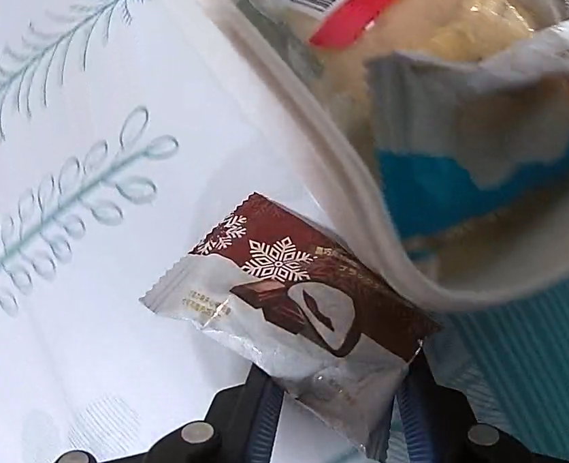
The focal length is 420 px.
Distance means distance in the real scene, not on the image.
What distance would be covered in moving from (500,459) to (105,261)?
0.129 meters

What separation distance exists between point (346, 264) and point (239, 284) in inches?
1.10

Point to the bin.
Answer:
[228, 13]

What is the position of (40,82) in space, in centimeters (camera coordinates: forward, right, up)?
(15.4, -10.9, 6.5)

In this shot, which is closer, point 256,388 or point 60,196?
point 256,388

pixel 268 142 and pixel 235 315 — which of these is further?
pixel 268 142

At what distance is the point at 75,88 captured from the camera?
15.0 centimetres

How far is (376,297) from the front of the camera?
103 millimetres

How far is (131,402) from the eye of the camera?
0.125 m

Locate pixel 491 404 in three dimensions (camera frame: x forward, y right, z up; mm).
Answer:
(112, 64, -55)

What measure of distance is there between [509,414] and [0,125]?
23.1 centimetres

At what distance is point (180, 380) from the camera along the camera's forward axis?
0.125 metres

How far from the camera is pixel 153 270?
0.132 metres

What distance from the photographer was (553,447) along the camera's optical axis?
0.348ft

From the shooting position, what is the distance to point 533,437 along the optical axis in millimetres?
108

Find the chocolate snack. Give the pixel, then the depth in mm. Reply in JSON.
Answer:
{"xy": [293, 316], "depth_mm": 101}

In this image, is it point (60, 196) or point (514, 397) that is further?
point (60, 196)

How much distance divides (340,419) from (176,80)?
4.91 inches

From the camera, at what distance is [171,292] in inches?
4.28
